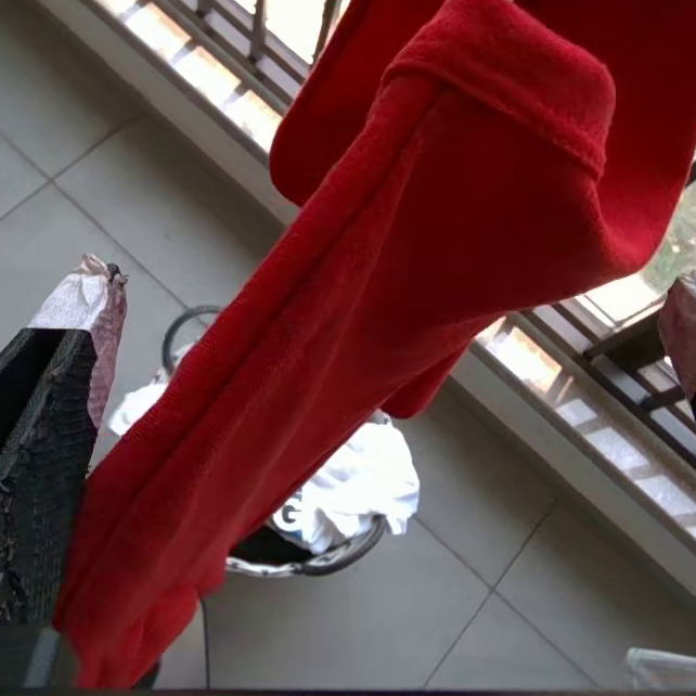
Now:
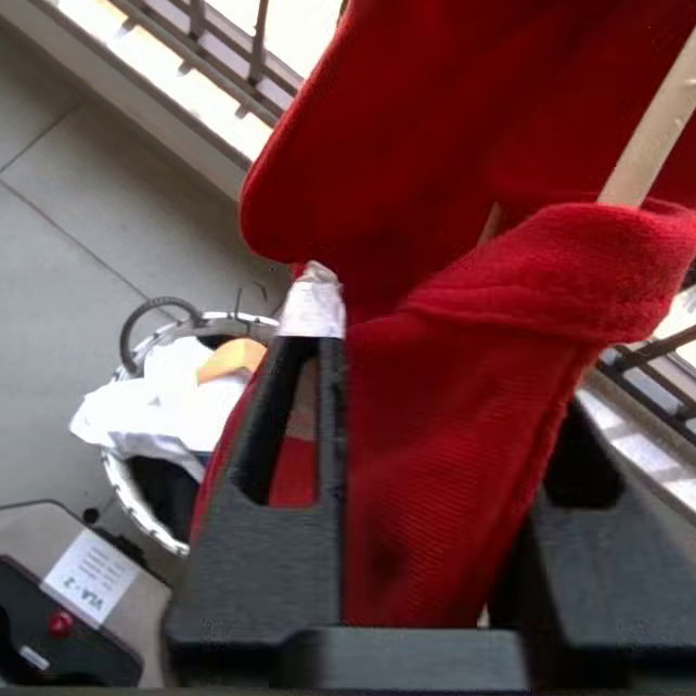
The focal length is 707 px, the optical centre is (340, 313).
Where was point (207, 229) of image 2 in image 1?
[249, 245]
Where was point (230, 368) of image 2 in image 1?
hidden
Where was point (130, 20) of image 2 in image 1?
[193, 40]
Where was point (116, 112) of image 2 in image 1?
[170, 127]
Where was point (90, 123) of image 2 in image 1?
[144, 136]
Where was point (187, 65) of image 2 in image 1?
[243, 86]
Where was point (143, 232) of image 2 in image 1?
[187, 244]
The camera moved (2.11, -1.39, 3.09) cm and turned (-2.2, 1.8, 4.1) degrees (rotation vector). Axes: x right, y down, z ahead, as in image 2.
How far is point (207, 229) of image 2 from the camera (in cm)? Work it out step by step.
Match in image 1: (249, 245)
Lens distortion: small
Without the rotation = (249, 245) rotated by (2.2, -1.8, -4.1) degrees = (220, 225)
Shift in x = 220 - 207 = 13 px
Pixels from centre = 220 - 340 = -120 px
Depth = (focal length * move right - pixels from centre * move ahead) / shift = (707 * 2.11 - (-120) * 3.09) / 13 = (1491.77 - (-370.8)) / 13 = 1862.57 / 13 = 143.3 cm
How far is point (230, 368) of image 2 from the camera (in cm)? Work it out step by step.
Match in image 1: hidden, so can't triangulate
Depth by eye ~ 100.8 cm
